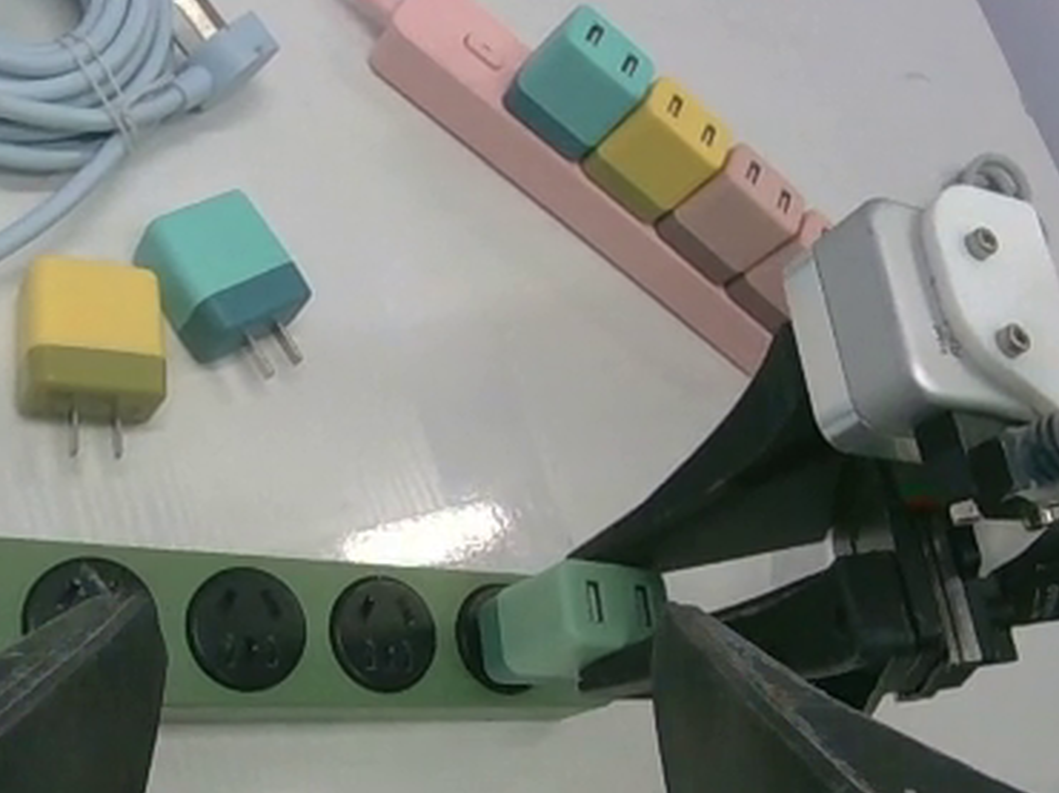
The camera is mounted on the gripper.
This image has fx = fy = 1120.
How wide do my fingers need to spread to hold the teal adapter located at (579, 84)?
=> 5.0 centimetres
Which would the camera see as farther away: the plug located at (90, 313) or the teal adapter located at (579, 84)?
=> The teal adapter
